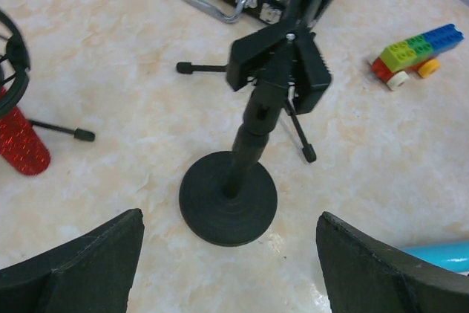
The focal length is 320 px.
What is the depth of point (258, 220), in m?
0.35
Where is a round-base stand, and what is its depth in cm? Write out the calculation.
Location: (228, 221)
Edge pixels: (182, 181), (272, 218)
Span in pixels = √((272 − 182)² + (218 − 181)²) = 97 px
Actual span ≈ 10.8 cm
Distance = focal length × actual span / span in pixels = 320 × 10.8 / 97 = 35.6 cm
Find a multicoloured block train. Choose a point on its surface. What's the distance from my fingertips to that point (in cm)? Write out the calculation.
Where the fingertips would meet: at (226, 220), depth ≈ 14.9 cm
Multicoloured block train: at (410, 56), depth ≈ 42.9 cm
Ahead = object depth − fingertip depth = 42.9 − 14.9 = 28.0 cm
Right of the fingertips ≈ 24.8 cm
Down from the fingertips ≈ -18.4 cm
Total distance = √(ahead² + right² + down²) = √(28.0² + 24.8² + (-18.4)²) = 41.7 cm
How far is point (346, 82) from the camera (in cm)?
45.9
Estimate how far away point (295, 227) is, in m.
0.36
